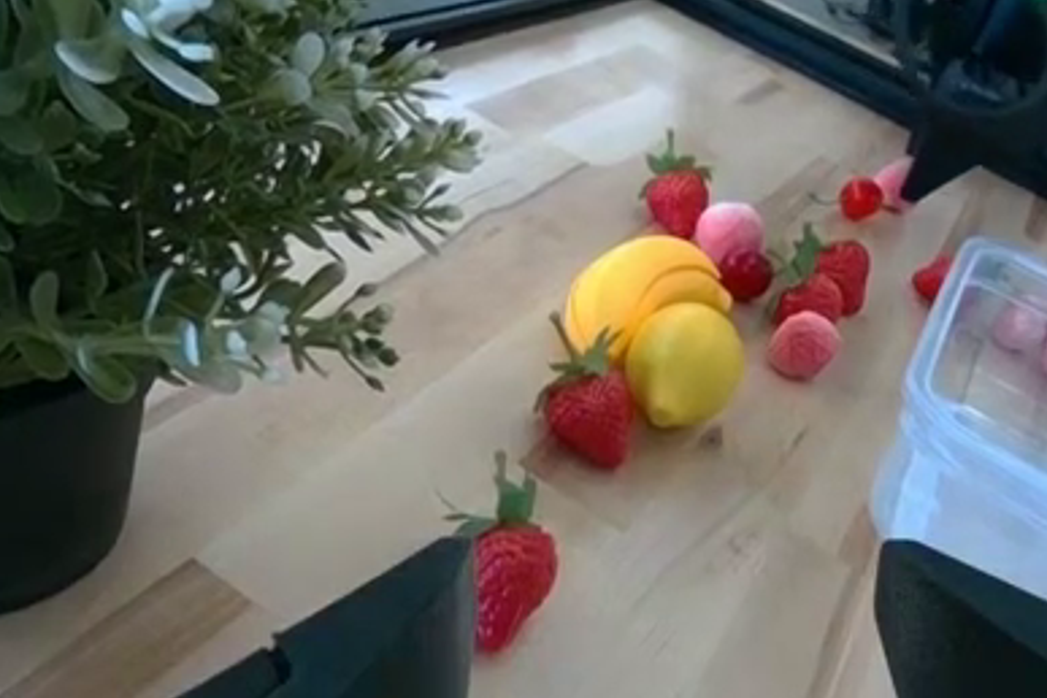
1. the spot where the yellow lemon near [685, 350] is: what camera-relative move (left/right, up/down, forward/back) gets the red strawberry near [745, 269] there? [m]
left 0.038 meters; down 0.046 meters; back 0.097 meters
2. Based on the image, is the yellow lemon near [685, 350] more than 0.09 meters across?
no
